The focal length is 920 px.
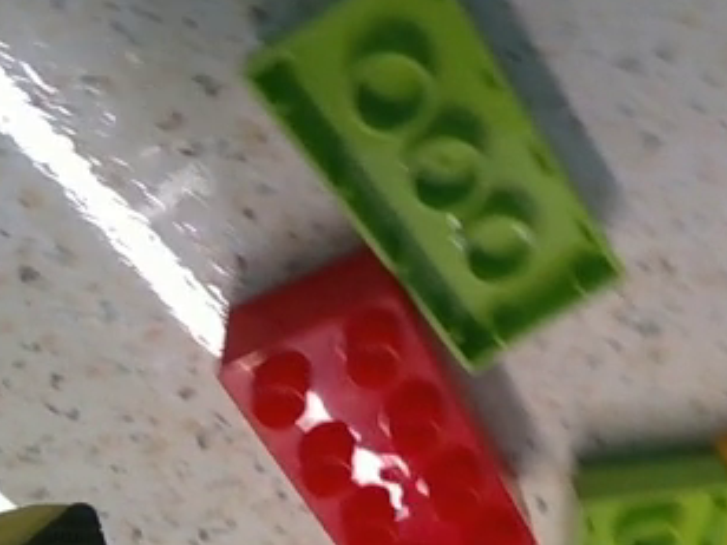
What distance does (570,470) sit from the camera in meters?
0.186

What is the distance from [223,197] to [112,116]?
0.021 m

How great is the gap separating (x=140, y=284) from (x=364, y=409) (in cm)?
4.4

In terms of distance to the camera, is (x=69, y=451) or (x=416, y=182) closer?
(x=416, y=182)

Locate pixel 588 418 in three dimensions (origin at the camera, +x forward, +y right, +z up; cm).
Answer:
(18.0, 4.5, -2.9)

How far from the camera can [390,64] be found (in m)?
0.133

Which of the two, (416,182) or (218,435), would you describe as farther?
(218,435)

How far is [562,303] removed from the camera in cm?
15.3

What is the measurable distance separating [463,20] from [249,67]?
32 millimetres

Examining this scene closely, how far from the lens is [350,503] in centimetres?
15.8

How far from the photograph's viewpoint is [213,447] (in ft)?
0.584

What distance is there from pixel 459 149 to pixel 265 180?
0.033 meters

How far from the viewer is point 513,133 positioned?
5.58 inches

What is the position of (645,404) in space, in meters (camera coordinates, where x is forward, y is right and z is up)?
(0.180, 0.056, -0.026)

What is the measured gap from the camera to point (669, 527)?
0.584 ft

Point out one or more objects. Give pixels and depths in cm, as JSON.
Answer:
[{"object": "lime brick", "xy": [437, 154], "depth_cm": 14.1}, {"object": "red brick", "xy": [378, 428], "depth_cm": 15.3}]

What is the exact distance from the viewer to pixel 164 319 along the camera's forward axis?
0.164 metres
